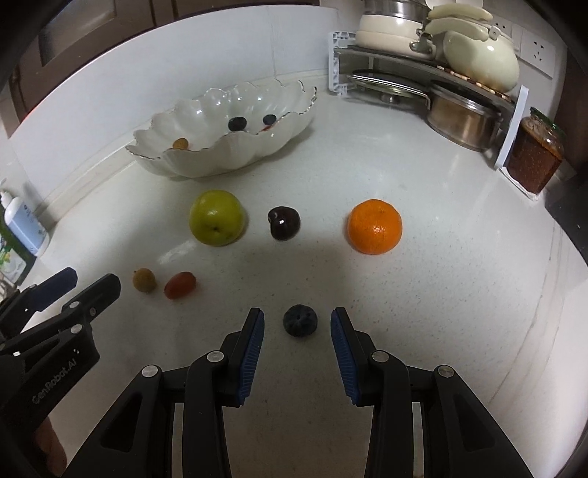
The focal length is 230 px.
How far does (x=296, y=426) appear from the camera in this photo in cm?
11.1

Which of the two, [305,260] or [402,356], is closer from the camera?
[402,356]

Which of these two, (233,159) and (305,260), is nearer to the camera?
(305,260)

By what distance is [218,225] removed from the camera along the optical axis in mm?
171

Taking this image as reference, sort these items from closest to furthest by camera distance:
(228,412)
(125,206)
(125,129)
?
(228,412) < (125,206) < (125,129)

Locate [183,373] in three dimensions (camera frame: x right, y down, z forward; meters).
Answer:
(-0.043, 0.045, 0.069)

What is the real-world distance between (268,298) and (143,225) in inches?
7.26

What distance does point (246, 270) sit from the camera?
0.592 ft

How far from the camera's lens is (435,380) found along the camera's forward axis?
59mm

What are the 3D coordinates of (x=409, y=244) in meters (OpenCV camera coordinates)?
(0.099, -0.007, 0.185)

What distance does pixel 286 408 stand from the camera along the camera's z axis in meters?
0.119

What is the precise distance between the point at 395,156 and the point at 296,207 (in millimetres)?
169

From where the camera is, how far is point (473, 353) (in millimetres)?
122

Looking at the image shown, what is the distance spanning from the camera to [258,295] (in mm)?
167

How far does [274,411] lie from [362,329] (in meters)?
0.081

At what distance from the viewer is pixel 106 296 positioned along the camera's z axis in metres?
0.106

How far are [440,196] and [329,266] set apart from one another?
6.52 inches
